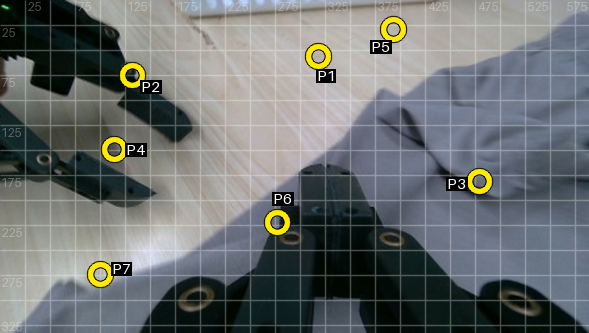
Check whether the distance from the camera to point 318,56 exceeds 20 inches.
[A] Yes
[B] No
B
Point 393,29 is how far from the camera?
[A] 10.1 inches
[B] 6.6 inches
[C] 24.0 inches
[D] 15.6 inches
A
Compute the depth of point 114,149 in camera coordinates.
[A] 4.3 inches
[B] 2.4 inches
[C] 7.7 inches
C
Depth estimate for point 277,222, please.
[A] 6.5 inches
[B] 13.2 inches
A
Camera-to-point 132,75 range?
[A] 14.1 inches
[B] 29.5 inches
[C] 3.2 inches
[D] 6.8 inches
D
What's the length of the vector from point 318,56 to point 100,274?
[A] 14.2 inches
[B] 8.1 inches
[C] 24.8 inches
B
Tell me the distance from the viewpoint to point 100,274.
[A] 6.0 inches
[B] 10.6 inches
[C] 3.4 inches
A
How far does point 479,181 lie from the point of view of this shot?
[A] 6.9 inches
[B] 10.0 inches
A
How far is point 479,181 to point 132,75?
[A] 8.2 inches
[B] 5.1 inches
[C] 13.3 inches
A
